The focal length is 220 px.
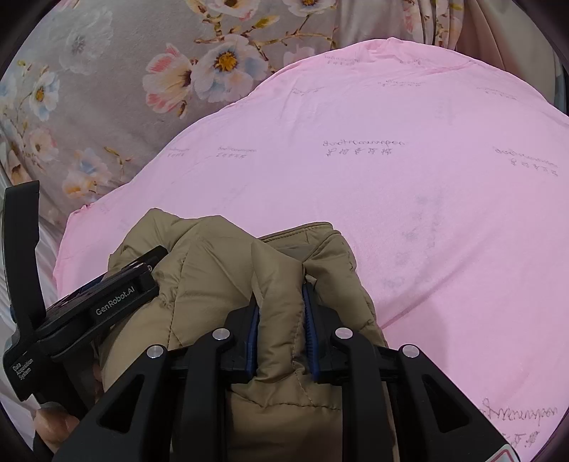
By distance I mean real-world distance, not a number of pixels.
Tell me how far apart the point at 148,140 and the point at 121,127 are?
11.4cm

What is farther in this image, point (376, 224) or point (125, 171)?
point (125, 171)

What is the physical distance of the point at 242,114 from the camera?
0.462 metres

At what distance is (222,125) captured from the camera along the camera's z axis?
460mm

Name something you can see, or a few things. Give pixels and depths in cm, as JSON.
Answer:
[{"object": "pink sheet", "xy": [409, 195], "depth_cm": 15.7}]

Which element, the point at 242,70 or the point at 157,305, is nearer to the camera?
the point at 157,305

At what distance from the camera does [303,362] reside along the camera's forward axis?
0.270 ft

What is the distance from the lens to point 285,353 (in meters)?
0.081

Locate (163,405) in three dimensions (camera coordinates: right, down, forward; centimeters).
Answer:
(-3.9, 5.3, 4.6)

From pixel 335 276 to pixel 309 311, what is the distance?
3.0 cm

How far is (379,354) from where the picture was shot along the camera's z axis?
0.071m

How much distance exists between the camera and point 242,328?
8.4 centimetres

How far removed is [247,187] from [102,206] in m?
0.639

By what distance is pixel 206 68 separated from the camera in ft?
1.491

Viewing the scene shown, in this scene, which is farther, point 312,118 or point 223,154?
point 223,154

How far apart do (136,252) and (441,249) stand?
0.250 m

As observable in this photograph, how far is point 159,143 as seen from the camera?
0.592m

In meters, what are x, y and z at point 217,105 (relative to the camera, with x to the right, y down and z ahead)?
(-0.213, -0.411, 0.569)
